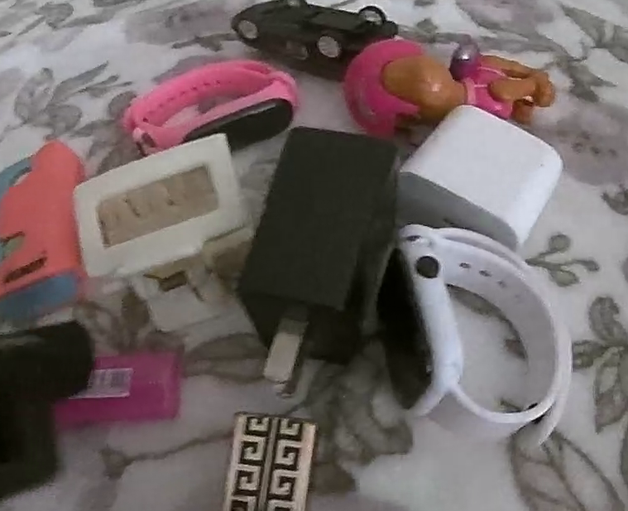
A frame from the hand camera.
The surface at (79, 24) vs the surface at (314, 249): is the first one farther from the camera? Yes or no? yes
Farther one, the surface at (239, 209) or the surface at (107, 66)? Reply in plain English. In terms of distance to the camera, between the surface at (239, 209) and the surface at (107, 66) the larger belongs to the surface at (107, 66).
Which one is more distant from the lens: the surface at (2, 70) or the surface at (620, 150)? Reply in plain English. Between the surface at (620, 150) and the surface at (2, 70), the one that lies farther from the camera is the surface at (2, 70).
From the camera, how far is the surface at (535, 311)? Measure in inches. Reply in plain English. From the lens, the surface at (535, 311) is about 5.2 inches away.
